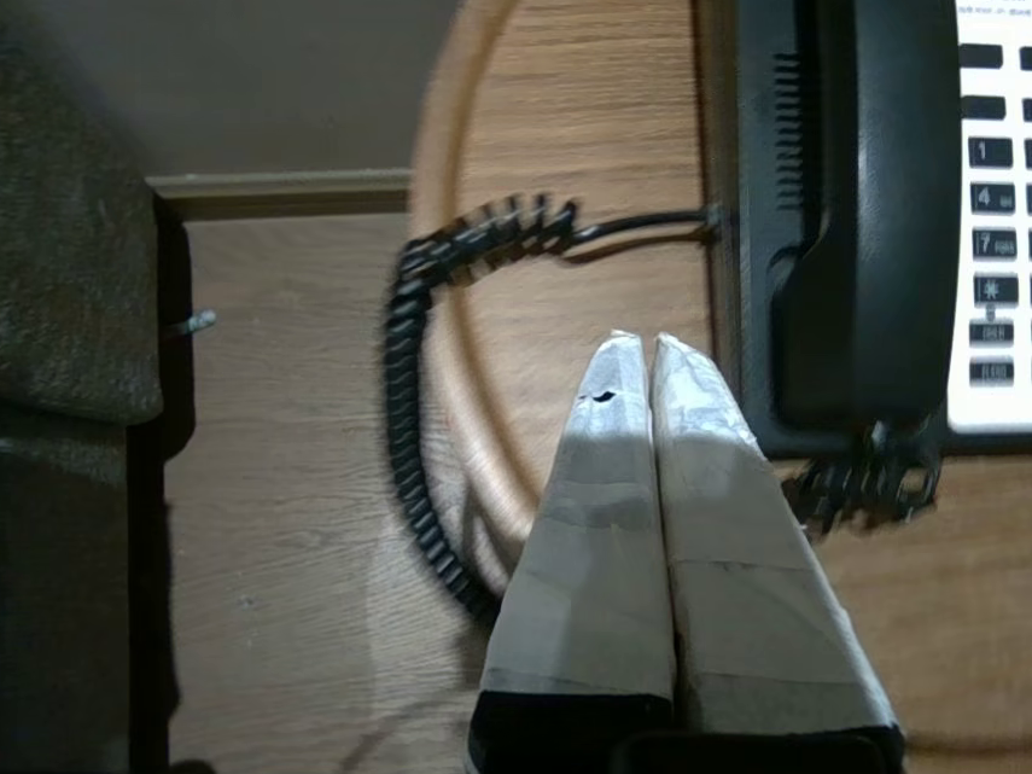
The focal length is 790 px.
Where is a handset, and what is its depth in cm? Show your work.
Pixel: (863, 306)
Edges: (814, 188), (960, 199)
Size in pixels = √((960 − 814)² + (199 − 188)²) = 146 px
Actual size ≈ 4.0 cm
Distance from the camera = focal length × actual size / size in pixels = 790 × 4.0 / 146 = 21.6 cm
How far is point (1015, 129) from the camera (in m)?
0.276
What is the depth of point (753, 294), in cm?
25.5
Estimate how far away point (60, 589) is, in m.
0.574
